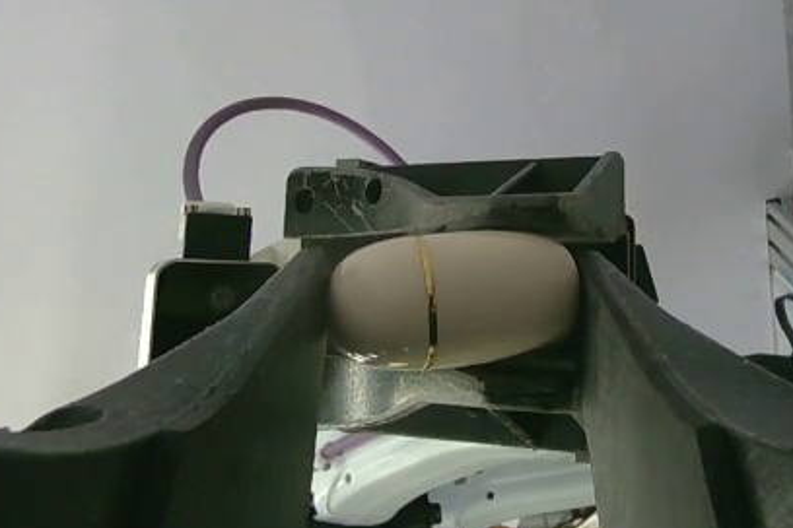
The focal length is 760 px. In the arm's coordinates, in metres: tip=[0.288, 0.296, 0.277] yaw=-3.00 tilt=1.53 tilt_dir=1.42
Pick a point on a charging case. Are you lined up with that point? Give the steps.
Charging case: at (449, 299)
Spot straight below the gripper: (529, 253)
Offset right in the picture ~ -0.003 m
Offset up in the picture ~ 0.014 m (as if seen from straight overhead; perspective puts the point's pixel below the landing spot)
Picture right, in the arm's axes = (cos(yaw), sin(yaw)) = (cos(-3.00), sin(-3.00)) = (-0.990, -0.141)
Picture up, in the arm's axes = (-sin(yaw), cos(yaw)) = (0.141, -0.990)
Move = offset right * picture right + offset up * picture up = -0.003 * (-0.990, -0.141) + 0.014 * (0.141, -0.990) = (0.005, -0.013) m
Target = tip + move = (0.288, 0.296) + (0.005, -0.013) = (0.293, 0.283) m
Distance to move = sqrt(0.005**2 + (-0.013)**2) = 0.014 m
Lined up (within 0.02 m)? 0.014 < 0.02, so yes
